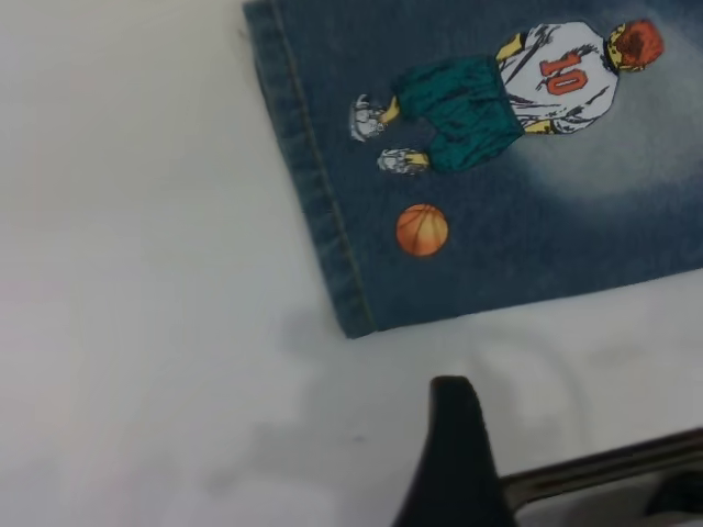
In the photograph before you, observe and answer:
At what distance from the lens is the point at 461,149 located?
371 mm

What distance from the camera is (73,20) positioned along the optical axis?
1.403 ft

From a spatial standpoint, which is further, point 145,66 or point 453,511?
point 145,66

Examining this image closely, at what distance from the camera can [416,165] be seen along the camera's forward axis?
1.234 ft

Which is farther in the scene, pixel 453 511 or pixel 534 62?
pixel 534 62

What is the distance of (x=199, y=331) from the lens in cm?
39.0

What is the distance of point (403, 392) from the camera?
36.2 centimetres

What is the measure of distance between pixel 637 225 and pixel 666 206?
1.7 cm

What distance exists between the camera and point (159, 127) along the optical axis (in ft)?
1.349

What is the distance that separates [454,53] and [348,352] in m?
0.178

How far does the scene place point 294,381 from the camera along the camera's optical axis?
1.228 ft

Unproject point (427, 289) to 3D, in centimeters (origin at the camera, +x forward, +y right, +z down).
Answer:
(36.6, 3.7, 1.0)

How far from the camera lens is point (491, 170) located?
36.8 centimetres

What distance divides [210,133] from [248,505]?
216 mm

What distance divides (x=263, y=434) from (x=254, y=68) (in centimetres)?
21.5

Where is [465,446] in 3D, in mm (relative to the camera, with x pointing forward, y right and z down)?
(100, 16, 26)

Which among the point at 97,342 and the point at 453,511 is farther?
the point at 97,342

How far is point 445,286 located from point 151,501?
0.667ft

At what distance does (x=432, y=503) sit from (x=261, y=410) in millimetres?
300

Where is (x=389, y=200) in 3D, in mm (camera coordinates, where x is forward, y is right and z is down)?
(377, 17, -40)

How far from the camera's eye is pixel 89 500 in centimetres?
38.6
